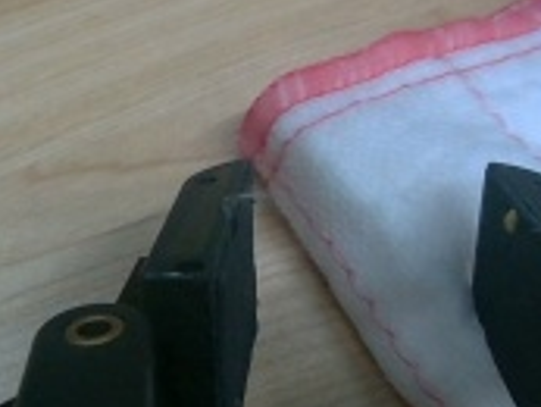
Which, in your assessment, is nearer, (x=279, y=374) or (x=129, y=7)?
(x=279, y=374)

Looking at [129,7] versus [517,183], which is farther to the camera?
[129,7]

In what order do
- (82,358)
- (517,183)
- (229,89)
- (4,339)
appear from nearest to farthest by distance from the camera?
(82,358)
(517,183)
(4,339)
(229,89)

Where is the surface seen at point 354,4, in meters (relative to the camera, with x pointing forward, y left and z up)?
(0.153, -0.019, 0.045)

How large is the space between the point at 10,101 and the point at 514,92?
0.10 meters

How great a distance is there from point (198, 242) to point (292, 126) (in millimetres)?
39

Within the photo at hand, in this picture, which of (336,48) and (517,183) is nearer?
(517,183)

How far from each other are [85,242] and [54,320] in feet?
0.15

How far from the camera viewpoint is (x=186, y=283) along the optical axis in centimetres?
7.2

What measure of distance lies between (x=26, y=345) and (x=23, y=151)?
0.121ft

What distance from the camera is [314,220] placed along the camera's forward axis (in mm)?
104

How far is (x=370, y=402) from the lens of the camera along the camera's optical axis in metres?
0.11

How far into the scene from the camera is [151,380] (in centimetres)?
6.4

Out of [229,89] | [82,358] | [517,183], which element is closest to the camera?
[82,358]

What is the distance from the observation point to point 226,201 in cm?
8.7

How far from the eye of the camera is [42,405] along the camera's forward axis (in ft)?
0.20

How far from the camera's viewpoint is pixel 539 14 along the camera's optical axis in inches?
5.91

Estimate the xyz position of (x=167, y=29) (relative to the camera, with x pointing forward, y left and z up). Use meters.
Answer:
(0.144, 0.022, 0.037)

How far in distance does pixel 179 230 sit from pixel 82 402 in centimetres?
2.5

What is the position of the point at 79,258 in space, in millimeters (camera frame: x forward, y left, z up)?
(118, 32, -9)

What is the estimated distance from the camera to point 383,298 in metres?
0.10

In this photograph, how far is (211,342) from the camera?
7.3 cm

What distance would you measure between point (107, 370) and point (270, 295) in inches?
2.11
